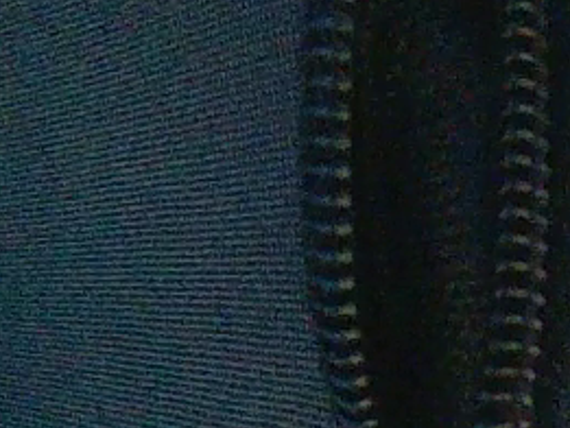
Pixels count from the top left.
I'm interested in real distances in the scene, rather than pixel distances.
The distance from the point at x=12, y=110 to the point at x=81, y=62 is twenty-seven millimetres.
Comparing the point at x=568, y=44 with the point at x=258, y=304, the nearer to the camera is the point at x=568, y=44.
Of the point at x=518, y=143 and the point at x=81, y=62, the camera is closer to the point at x=518, y=143.
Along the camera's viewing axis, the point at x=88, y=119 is one hundred eighty-three millimetres out.
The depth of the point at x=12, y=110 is two hundred one millimetres.
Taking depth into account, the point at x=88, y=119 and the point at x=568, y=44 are one hundred seventeen millimetres apart.
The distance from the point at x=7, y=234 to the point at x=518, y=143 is one hundred fifty millimetres.
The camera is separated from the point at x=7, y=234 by two hundred six millimetres.
